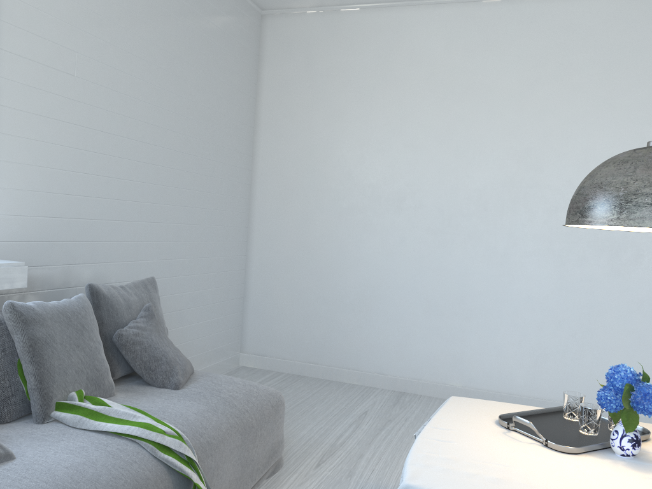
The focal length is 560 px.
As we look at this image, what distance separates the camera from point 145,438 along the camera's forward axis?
247 centimetres

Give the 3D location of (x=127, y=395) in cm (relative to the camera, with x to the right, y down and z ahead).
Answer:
(-109, 77, 308)

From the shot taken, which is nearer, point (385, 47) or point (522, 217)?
point (522, 217)

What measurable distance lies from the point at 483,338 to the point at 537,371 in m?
0.53

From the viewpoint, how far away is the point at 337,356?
5624mm

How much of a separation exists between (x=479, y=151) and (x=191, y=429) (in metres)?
3.61

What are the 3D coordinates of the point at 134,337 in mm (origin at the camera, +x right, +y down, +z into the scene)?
(-1113, 481, 3273)

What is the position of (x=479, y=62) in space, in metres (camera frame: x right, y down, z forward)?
(1.39, -1.74, 5.12)

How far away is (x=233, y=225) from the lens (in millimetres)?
5617

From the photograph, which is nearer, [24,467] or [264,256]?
[24,467]

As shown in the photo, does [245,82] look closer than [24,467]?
No

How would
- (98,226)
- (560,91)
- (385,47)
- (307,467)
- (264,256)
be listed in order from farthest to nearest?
(264,256) > (385,47) > (560,91) > (98,226) > (307,467)

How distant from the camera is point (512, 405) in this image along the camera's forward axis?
9.02 ft

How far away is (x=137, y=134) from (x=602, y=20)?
12.9 ft

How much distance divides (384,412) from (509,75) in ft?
10.3

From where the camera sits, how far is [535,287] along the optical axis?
5.01 meters

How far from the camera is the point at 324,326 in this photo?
5662mm

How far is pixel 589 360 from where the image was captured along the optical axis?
4.87 m

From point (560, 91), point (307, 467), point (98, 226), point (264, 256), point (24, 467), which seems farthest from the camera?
point (264, 256)

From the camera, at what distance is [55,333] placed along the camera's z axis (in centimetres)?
274

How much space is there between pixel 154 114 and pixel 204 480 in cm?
283

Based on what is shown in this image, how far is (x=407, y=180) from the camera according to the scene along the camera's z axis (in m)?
5.36

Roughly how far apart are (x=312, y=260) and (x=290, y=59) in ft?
6.70
